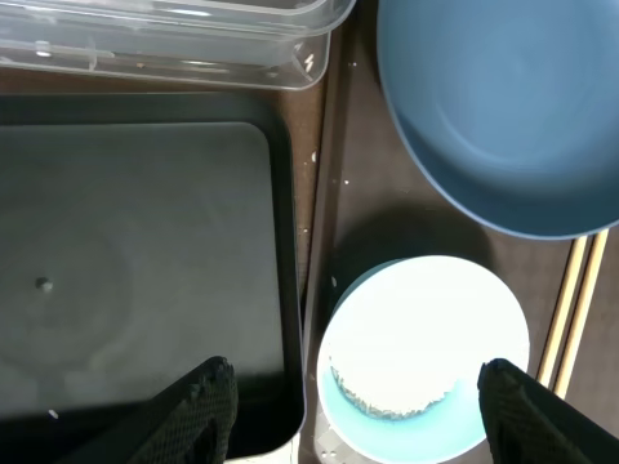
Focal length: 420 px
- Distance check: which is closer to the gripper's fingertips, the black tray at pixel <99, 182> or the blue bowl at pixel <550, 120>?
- The black tray
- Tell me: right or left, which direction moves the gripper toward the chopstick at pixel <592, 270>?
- Right
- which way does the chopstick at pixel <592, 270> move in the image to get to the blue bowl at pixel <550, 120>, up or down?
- Up
